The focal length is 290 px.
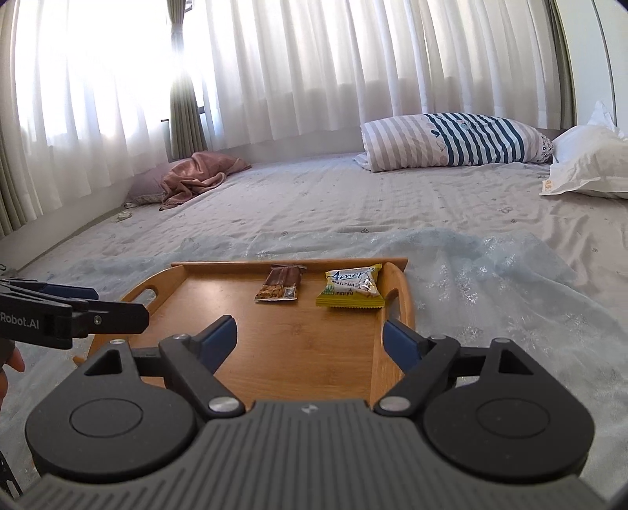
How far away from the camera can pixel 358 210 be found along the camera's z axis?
64.5 cm

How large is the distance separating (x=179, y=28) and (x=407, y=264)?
6.160ft

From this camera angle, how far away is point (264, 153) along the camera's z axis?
166.5 cm

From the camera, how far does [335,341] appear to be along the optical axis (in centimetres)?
27.5

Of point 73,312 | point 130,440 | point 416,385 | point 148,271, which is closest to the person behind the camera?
point 130,440

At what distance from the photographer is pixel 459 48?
1131mm

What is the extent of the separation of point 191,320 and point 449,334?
29.3cm

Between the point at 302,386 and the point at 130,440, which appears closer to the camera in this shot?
the point at 130,440

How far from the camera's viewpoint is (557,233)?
0.396m

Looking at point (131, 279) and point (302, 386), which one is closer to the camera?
point (302, 386)

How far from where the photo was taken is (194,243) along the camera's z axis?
0.506 metres

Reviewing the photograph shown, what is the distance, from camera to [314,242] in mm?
494

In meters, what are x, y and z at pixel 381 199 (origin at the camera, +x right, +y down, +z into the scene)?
(0.176, -0.130, 0.726)

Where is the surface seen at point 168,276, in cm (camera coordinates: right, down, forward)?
(-22.1, 4.1, 41.4)

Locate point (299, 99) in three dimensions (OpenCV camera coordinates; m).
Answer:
(-0.071, -0.831, 1.470)

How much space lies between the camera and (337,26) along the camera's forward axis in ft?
4.062

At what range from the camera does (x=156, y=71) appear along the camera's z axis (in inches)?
51.19

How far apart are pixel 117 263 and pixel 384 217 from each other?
57.3 cm

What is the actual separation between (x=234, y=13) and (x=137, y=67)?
0.646 m

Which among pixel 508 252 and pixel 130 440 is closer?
pixel 130 440

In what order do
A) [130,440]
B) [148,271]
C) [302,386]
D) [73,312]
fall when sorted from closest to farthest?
[130,440]
[73,312]
[302,386]
[148,271]

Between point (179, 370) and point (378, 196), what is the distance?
2.402 ft

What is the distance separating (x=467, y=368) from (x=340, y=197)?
709 mm
